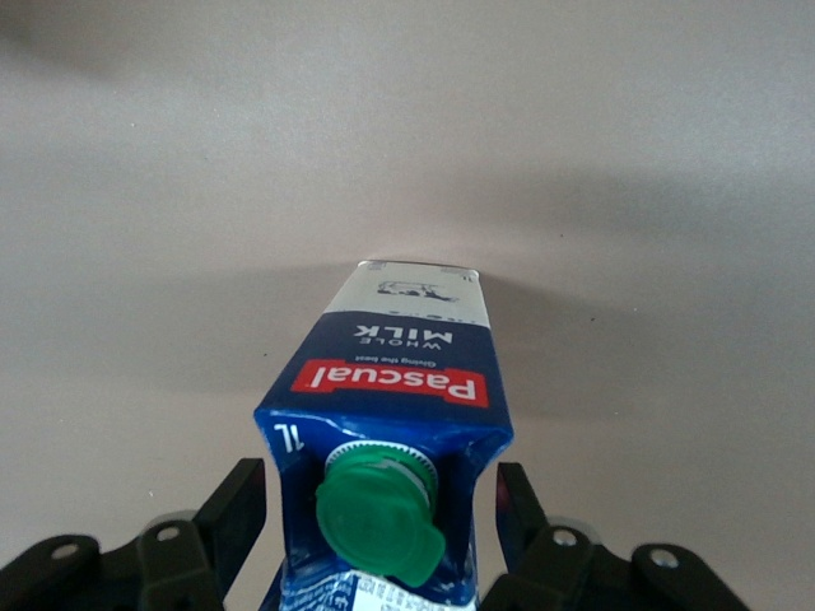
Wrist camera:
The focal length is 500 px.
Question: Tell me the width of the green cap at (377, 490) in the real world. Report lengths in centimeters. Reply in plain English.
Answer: The green cap at (377, 490) is roughly 2.9 cm across.

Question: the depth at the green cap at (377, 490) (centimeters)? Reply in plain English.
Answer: The range from the camera to the green cap at (377, 490) is 11.9 cm.

